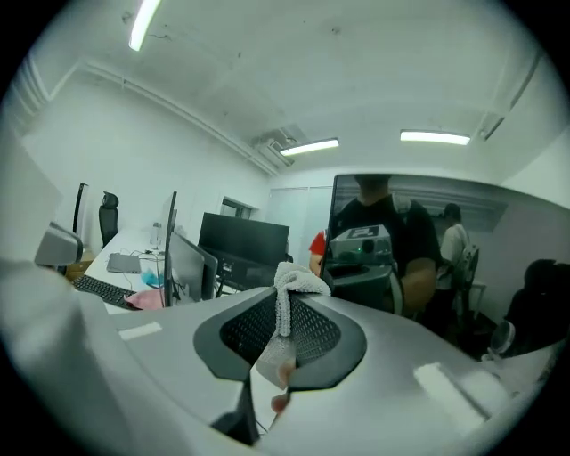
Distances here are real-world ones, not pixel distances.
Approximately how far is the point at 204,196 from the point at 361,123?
3.60 metres

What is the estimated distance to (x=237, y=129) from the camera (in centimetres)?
276.2

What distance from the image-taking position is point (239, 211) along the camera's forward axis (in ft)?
11.82

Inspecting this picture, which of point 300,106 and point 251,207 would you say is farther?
point 251,207

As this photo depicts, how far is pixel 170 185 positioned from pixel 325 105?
3.12 metres

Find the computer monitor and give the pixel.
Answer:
[419, 232]

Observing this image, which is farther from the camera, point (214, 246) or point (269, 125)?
point (269, 125)

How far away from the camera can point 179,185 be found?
6.775 ft

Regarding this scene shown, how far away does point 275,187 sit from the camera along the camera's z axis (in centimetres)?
361.5

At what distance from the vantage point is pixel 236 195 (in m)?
3.13

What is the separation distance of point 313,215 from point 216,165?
2.39 m

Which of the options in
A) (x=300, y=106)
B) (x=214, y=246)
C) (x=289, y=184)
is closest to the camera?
(x=214, y=246)

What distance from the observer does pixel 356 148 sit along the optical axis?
2.52 meters

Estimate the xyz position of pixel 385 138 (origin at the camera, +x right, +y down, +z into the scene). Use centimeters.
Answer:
(212.0, -177.9, 216.6)

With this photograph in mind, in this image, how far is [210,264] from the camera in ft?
1.85

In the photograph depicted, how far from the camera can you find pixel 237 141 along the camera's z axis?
247.1 centimetres

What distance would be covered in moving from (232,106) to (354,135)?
2742mm

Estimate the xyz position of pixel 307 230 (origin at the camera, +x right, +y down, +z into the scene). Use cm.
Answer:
(49.7, 16.0, 286.0)
